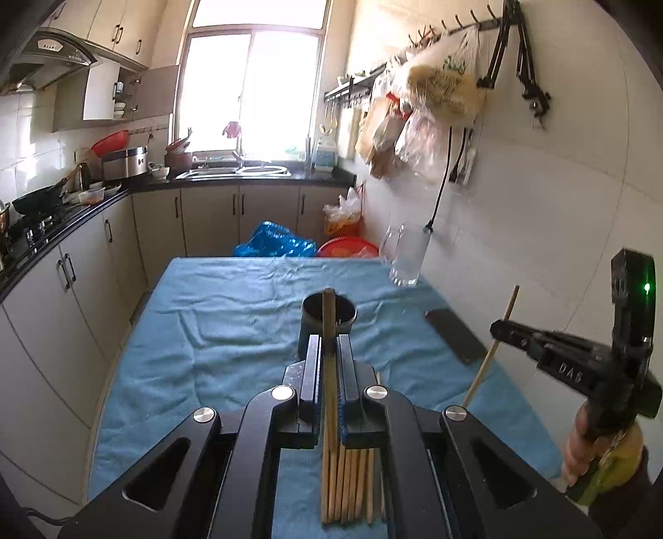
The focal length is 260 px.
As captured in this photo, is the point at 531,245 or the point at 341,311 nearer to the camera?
the point at 341,311

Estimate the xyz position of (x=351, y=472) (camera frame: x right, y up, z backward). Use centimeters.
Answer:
(2.6, -23.6, -23.9)

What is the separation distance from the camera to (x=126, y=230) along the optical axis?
3.751ft

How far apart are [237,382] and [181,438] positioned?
320 millimetres

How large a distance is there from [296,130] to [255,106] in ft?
1.305

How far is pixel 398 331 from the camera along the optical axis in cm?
49.3

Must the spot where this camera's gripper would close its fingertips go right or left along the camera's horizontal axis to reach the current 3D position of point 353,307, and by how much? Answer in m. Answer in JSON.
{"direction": "right", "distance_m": 0.035}

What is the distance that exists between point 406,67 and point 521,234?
54.1cm

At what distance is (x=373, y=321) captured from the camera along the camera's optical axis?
510mm

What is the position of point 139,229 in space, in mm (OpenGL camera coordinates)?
(-1231, 300, -1289)

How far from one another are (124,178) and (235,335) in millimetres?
1454

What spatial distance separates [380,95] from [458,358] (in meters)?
0.958

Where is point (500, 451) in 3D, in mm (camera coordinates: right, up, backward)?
(46, -47, -44)

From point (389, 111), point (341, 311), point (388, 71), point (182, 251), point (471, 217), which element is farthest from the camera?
point (182, 251)

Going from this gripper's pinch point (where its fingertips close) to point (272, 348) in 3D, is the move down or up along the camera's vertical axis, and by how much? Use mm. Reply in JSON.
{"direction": "down", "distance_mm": 86}

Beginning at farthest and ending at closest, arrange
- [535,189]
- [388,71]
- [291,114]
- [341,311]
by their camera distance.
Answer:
[291,114] > [388,71] > [535,189] > [341,311]

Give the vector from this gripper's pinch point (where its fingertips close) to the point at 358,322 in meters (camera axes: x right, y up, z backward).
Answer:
(0.057, -0.057, -0.372)

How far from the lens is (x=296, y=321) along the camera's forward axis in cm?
47.9

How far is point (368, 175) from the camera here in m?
1.334

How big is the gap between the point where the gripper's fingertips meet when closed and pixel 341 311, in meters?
0.260

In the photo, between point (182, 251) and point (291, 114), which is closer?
point (182, 251)

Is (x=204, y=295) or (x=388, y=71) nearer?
(x=204, y=295)

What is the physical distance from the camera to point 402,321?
1.709 ft

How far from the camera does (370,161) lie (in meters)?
1.098

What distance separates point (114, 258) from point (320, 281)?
122.7cm

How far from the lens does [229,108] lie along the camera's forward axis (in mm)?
1580

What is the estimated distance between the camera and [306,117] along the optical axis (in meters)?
1.772
